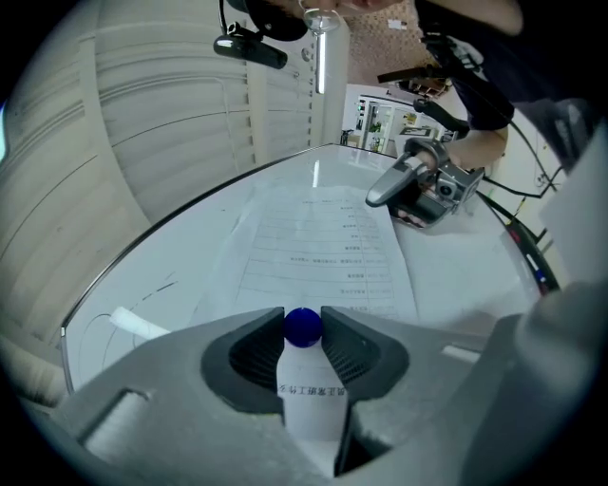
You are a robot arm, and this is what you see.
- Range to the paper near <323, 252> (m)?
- 0.173 m
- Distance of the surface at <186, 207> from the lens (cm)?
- 24.5 cm
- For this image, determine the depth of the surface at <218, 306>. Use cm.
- 12.8 cm
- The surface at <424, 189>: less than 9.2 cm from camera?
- no
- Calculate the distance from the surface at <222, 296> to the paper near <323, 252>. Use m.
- 0.123 m
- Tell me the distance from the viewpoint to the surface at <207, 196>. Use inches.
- 10.7 in
